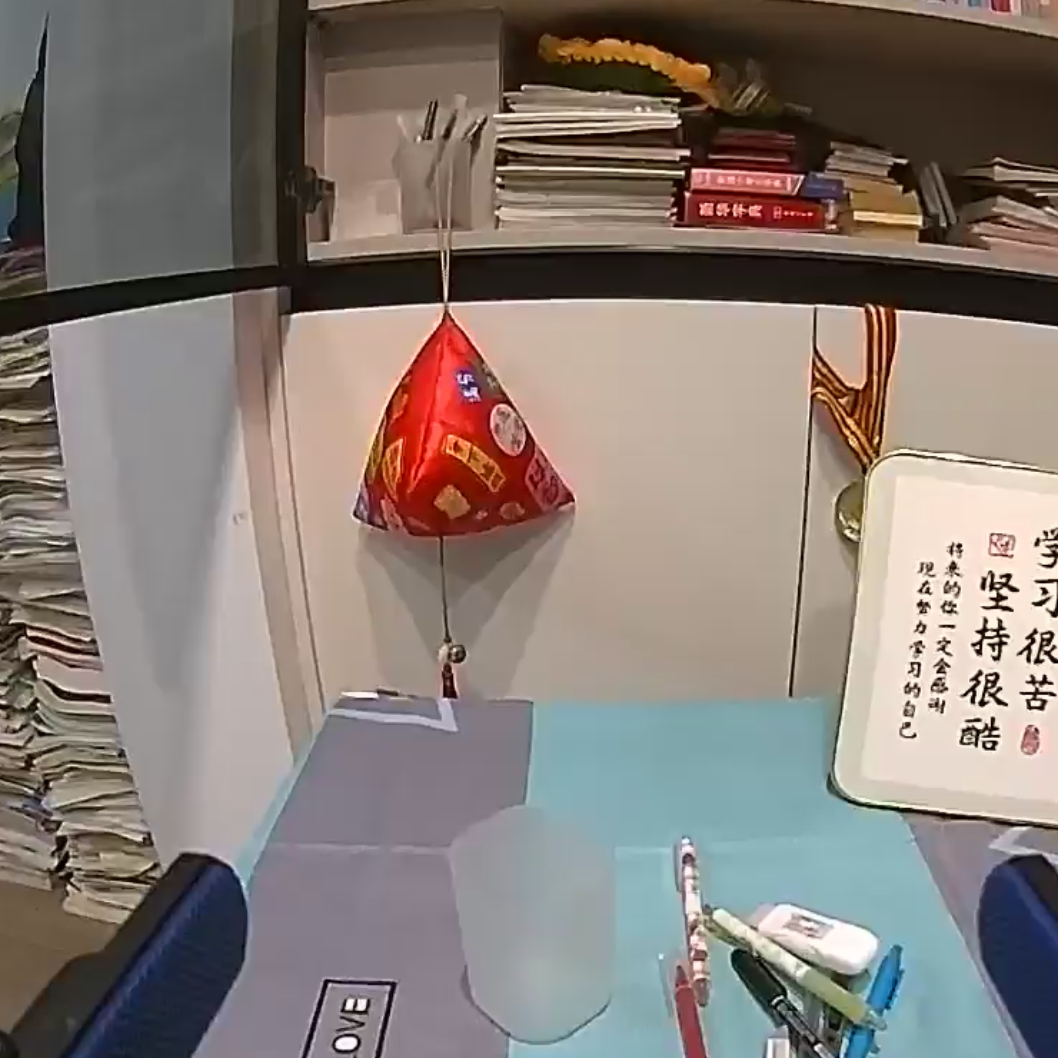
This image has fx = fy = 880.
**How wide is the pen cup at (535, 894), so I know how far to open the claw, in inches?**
2.8 inches

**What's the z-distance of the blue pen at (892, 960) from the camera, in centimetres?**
42.9 centimetres

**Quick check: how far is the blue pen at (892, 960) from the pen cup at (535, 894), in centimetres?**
20.3 centimetres

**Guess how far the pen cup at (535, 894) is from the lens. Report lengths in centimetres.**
36.8 centimetres

